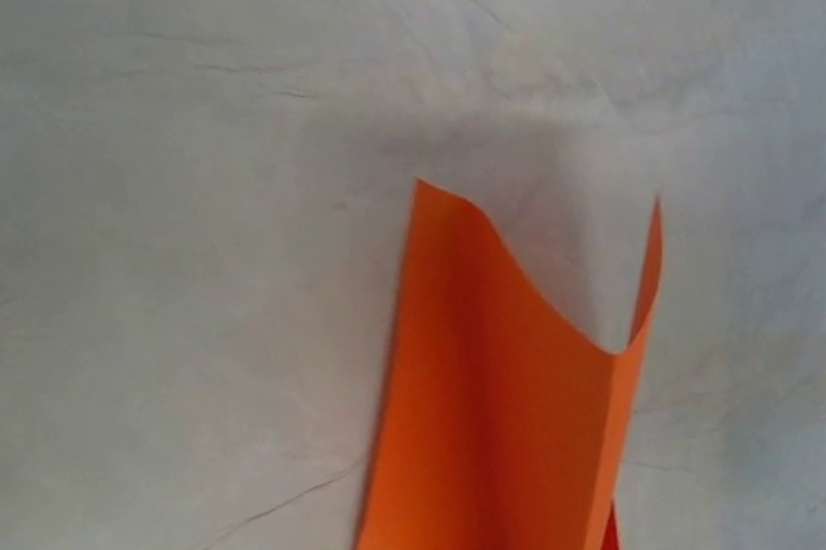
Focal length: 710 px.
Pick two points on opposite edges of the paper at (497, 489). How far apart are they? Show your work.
True size ≈ 5.6 cm
Opposite edges: (366, 486), (613, 492)
Size in pixels = √((613 − 366)² + (492 − 486)²) = 247 px
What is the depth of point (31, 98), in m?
0.11
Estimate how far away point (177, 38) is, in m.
0.13
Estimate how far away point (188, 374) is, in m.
0.13
